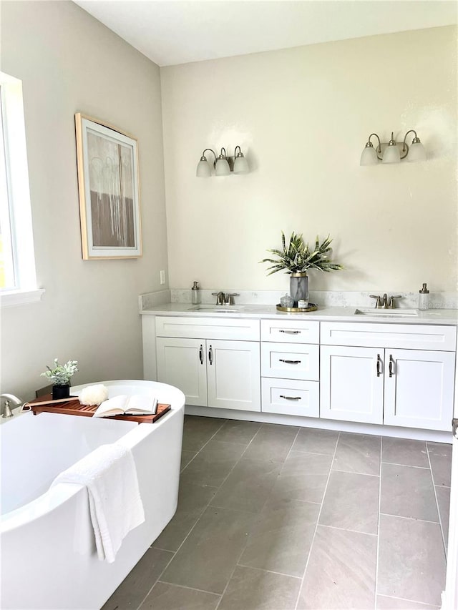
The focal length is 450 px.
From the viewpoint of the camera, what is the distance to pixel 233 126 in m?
3.57

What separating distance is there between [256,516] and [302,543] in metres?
0.27

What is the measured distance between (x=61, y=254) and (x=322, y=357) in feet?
5.85

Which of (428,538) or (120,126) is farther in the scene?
(120,126)

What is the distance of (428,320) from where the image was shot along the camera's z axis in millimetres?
2766

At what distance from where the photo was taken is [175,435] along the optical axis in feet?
6.79

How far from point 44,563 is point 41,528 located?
11 centimetres

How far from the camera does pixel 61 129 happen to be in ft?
8.31

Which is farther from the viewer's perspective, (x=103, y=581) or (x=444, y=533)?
(x=444, y=533)

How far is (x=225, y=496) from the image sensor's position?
91.0 inches

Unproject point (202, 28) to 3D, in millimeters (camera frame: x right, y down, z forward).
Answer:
(-180, -1863, 3004)

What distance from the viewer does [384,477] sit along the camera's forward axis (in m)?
2.48

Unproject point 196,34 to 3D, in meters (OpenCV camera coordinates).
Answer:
(-0.23, -1.88, 3.10)

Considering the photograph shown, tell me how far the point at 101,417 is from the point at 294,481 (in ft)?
3.67

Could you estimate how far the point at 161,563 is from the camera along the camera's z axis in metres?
1.84

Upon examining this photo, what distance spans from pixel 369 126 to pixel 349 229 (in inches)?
29.4

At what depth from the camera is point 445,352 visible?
2758mm

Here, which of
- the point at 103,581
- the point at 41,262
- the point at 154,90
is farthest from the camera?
the point at 154,90

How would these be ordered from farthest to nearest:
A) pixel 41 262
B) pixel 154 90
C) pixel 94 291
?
pixel 154 90 → pixel 94 291 → pixel 41 262

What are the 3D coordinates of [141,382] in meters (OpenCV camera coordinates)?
(-0.48, 0.43, 2.44)

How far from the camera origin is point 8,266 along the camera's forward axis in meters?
2.30

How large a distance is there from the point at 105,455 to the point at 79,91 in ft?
7.14

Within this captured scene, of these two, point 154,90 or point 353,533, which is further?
point 154,90
